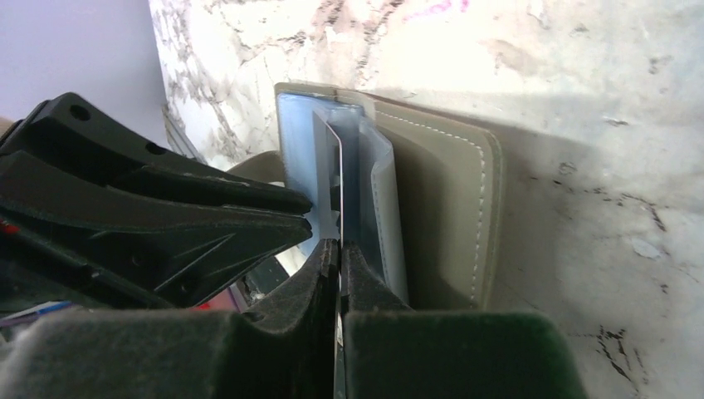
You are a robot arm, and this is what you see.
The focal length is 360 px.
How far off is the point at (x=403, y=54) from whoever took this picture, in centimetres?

12.2 cm

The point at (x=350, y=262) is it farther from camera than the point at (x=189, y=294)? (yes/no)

No

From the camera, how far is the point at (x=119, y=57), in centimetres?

54.2 cm

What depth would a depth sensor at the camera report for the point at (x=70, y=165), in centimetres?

16.0 cm

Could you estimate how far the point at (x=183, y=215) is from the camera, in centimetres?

15.8 cm

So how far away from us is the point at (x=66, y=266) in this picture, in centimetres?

15.5 cm

